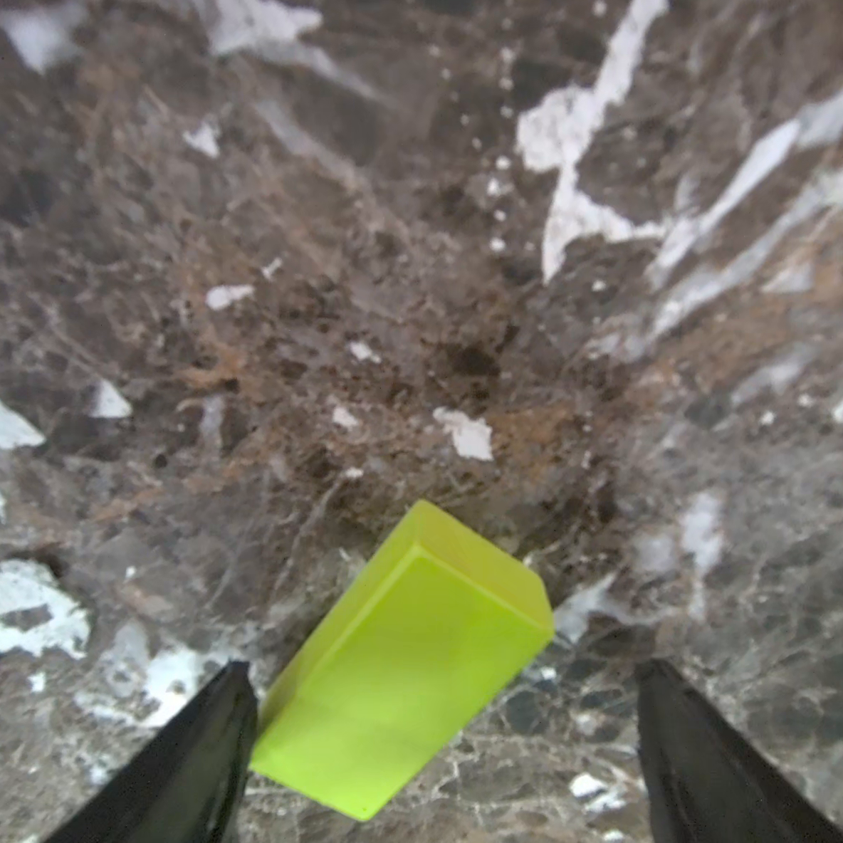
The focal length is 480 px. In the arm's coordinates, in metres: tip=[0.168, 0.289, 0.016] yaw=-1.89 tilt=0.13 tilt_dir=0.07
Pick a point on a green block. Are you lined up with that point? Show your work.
Green block: at (401, 669)
Where the gripper would land: (446, 690)
Gap right in the image ~ -0.007 m
Gap up in the image ~ 0.012 m
Image right, in the arm's axes = (cos(yaw), sin(yaw)) = (cos(-1.89), sin(-1.89)) = (-0.314, -0.949)
Image up, in the arm's axes = (-sin(yaw), cos(yaw)) = (0.949, -0.314)
Move = gap right * image right + gap up * image up = -0.007 * (-0.314, -0.949) + 0.012 * (0.949, -0.314) = (0.014, 0.003) m
New position = tip + move = (0.168, 0.289) + (0.014, 0.003) = (0.182, 0.292) m
Distance to move = sqrt(0.014**2 + 0.003**2) = 0.014 m
Lined up (within 0.02 m)? 0.014 < 0.02, so yes
